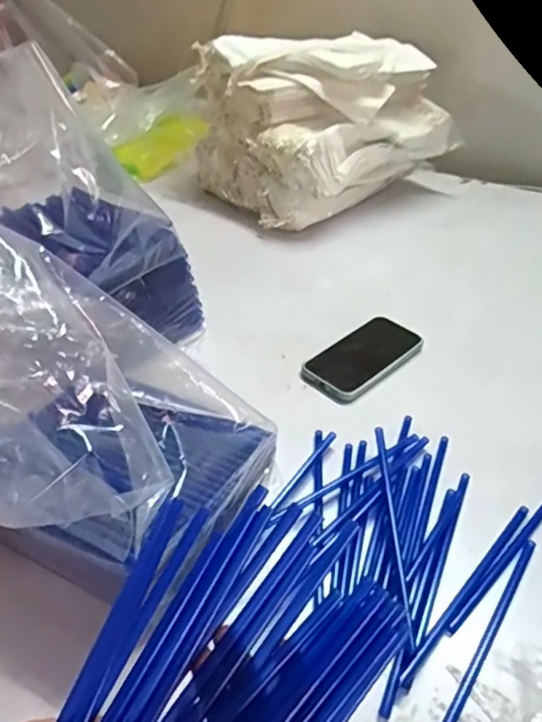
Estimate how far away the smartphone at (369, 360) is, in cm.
70.4
